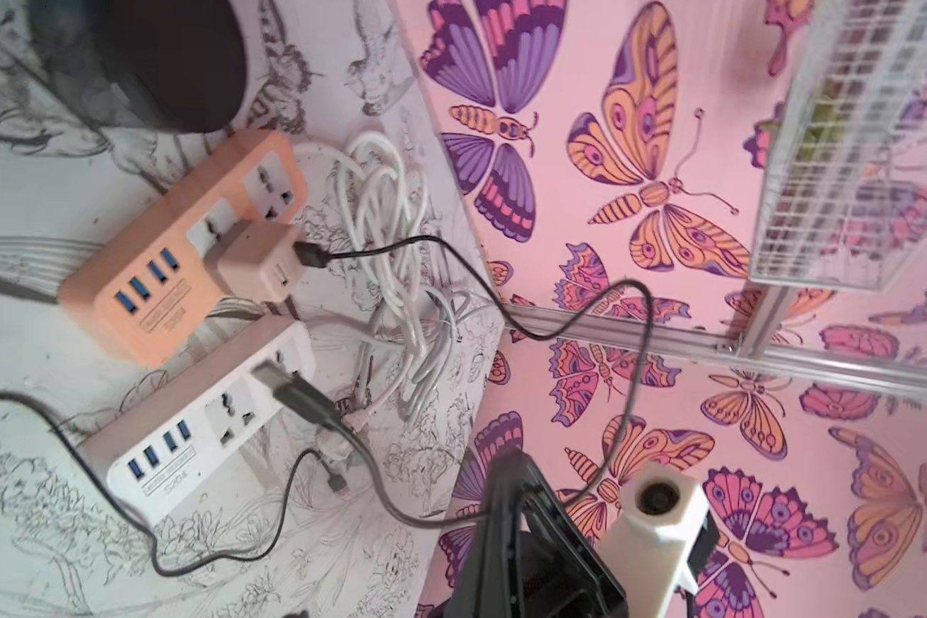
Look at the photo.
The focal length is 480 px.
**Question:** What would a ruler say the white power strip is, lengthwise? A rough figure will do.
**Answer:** ~15 centimeters.

